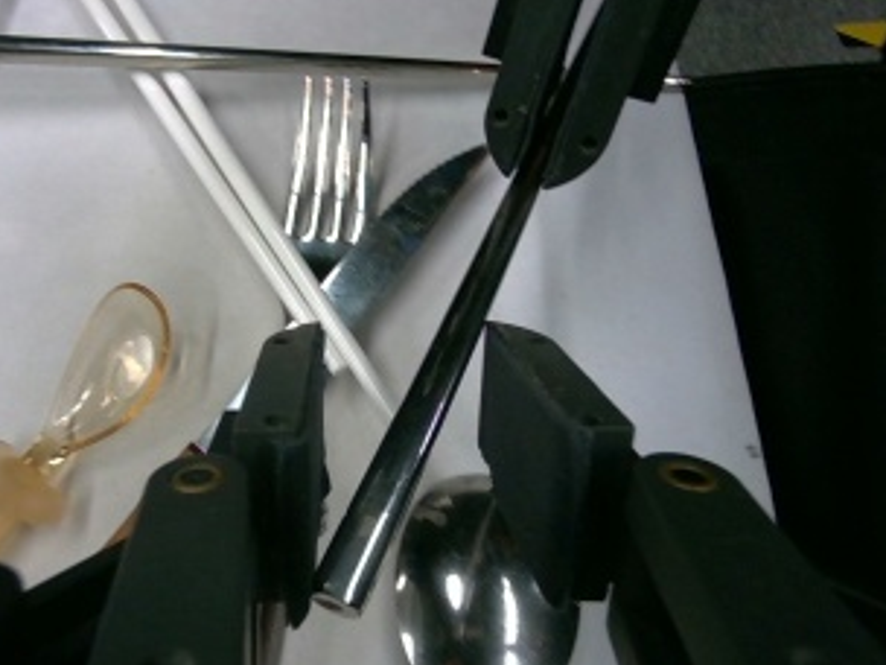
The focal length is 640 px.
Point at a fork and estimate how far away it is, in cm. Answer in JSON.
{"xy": [324, 220], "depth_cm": 17.2}
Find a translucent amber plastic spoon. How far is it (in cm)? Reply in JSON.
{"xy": [123, 351], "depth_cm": 16.5}
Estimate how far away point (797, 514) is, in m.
0.186
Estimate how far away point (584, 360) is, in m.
0.152
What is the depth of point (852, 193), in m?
0.228
